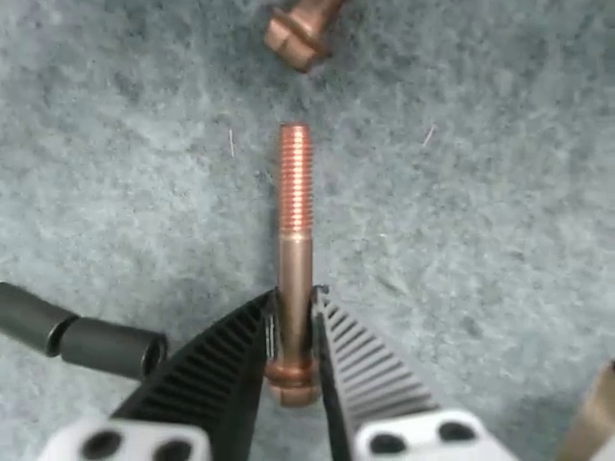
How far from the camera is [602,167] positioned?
11.4 cm

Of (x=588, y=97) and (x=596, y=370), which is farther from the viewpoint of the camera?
(x=596, y=370)

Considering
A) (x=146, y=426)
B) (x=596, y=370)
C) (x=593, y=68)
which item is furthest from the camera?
(x=596, y=370)

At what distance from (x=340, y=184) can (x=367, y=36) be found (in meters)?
0.042

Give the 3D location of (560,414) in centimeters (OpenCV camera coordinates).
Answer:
(8.1, 5.9, 13.8)

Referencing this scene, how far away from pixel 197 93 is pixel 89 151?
4.6 cm

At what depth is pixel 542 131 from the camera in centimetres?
11.4

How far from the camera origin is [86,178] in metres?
0.153

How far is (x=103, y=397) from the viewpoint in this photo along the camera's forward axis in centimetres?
18.8

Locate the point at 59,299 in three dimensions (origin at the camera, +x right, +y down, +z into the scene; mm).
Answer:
(-101, 28, 176)

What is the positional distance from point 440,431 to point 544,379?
83 mm

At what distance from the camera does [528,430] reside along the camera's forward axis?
14.3cm

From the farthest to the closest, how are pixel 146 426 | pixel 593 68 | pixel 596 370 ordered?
pixel 596 370
pixel 593 68
pixel 146 426

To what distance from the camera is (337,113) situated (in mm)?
125

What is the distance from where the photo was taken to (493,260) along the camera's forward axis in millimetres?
129

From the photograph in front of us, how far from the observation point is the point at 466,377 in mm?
143

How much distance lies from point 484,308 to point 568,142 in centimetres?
5.3

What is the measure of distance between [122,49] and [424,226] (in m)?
0.107

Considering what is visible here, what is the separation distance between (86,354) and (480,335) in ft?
0.465

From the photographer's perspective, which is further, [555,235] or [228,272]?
[228,272]

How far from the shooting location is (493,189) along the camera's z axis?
0.401 ft

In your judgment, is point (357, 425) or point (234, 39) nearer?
point (357, 425)

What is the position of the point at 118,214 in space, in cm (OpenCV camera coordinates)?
(-6.8, -0.6, 15.5)
